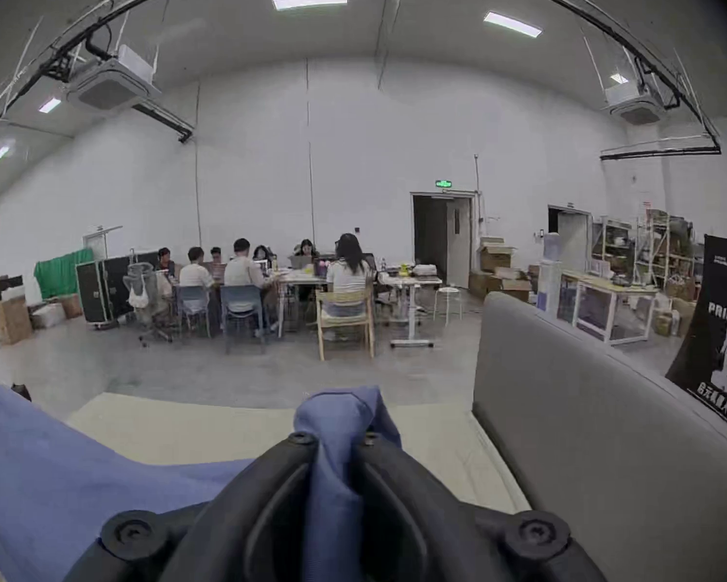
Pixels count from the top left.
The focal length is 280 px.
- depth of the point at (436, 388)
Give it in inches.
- Approximately 85.5 in.
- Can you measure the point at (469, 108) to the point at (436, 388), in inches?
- Approximately 244.1 in.
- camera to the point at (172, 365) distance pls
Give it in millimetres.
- Approximately 2464 mm.
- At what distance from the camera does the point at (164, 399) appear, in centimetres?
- Approximately 182.4 cm.
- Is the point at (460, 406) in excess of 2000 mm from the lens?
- No.
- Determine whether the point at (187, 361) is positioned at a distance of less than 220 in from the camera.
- Yes.
